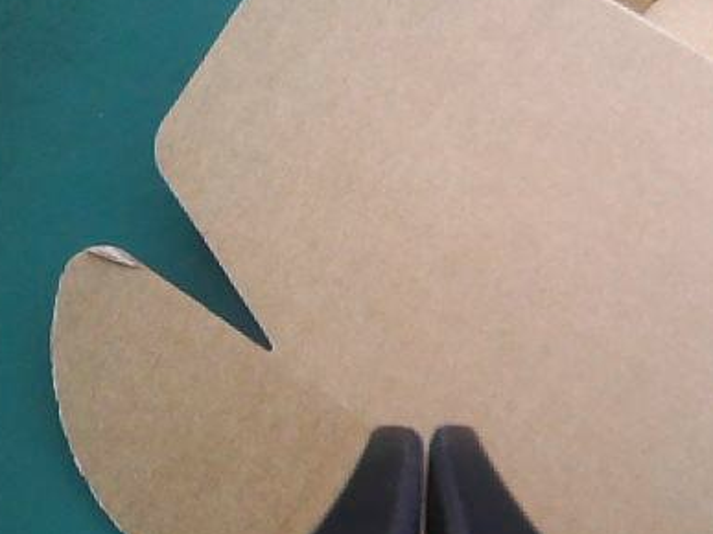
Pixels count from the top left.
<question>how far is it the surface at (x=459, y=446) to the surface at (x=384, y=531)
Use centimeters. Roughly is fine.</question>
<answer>2</answer>
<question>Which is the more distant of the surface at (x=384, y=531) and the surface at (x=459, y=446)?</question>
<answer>surface at (x=459, y=446)</answer>
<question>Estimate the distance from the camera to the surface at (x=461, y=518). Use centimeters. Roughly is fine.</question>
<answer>9</answer>
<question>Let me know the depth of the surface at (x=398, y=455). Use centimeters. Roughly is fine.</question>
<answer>11</answer>
